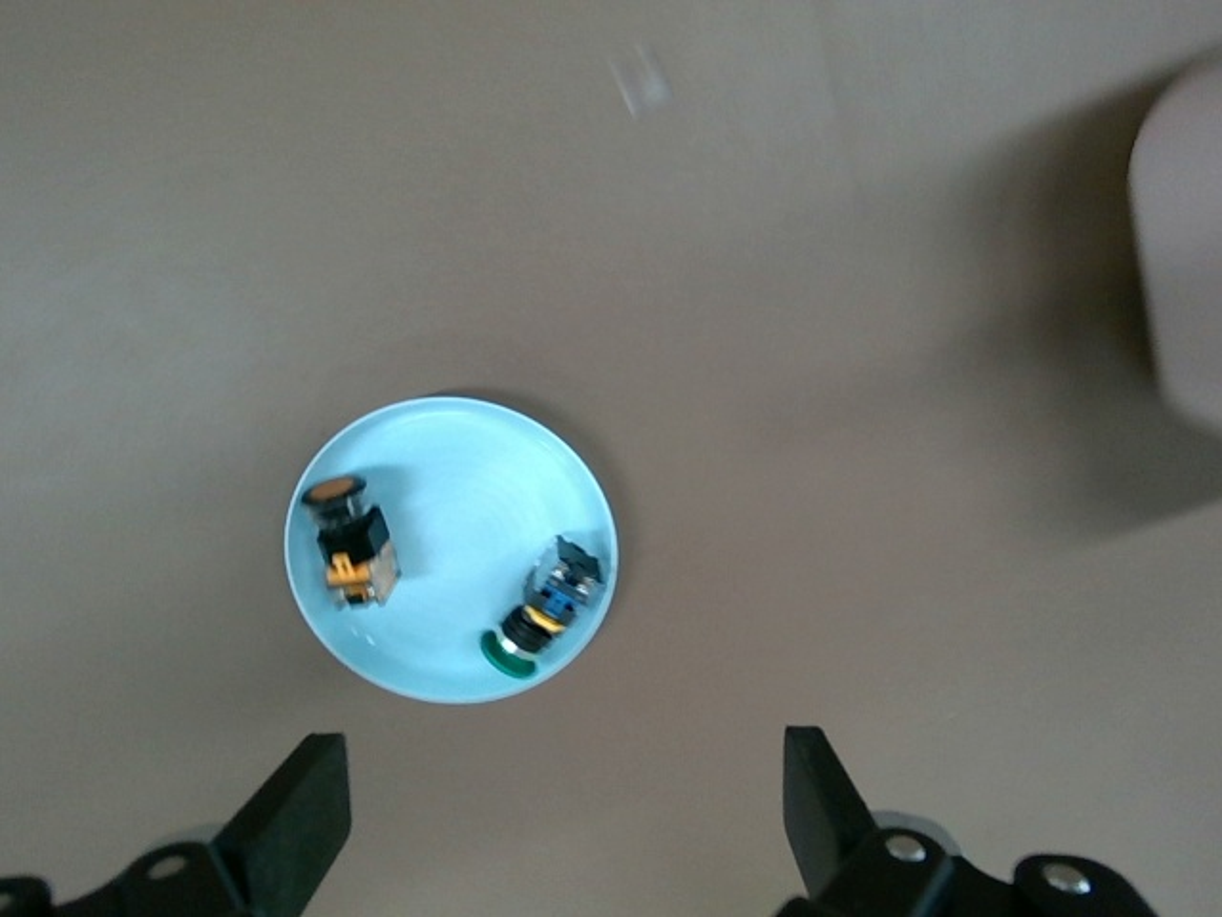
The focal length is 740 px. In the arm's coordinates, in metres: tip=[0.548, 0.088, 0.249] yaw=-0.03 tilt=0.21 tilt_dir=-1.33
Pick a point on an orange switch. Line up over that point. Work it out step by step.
Orange switch: at (348, 545)
Where the gripper would land: (570, 449)
Error right in the image ≈ -0.120 m
Error up in the image ≈ -0.043 m
Image right, in the arm's axes = (cos(yaw), sin(yaw)) = (cos(-0.03), sin(-0.03)) = (1.000, -0.030)
Image up, in the arm's axes = (-sin(yaw), cos(yaw)) = (0.030, 1.000)
Move = error right × image right + error up × image up = -0.120 × (1.000, -0.030) + (-0.043) × (0.030, 1.000) = (-0.121, -0.039) m
New position = tip + move = (0.548, 0.088) + (-0.121, -0.039) = (0.427, 0.049) m
Distance to move = √((-0.121)² + (-0.039)²) = 0.127 m
Already lined up (within 0.02 m)? 0.127 ≥ 0.02, so no
